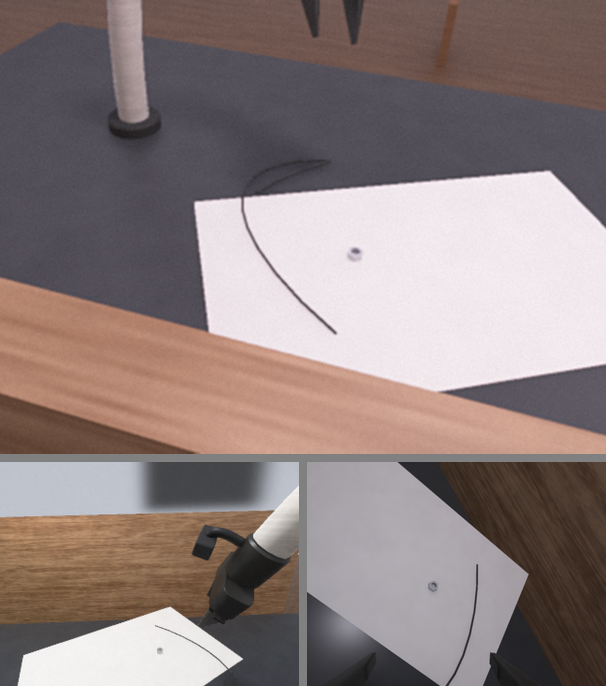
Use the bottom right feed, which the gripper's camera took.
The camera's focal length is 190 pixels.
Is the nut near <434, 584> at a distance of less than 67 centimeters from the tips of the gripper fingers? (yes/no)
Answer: Yes.
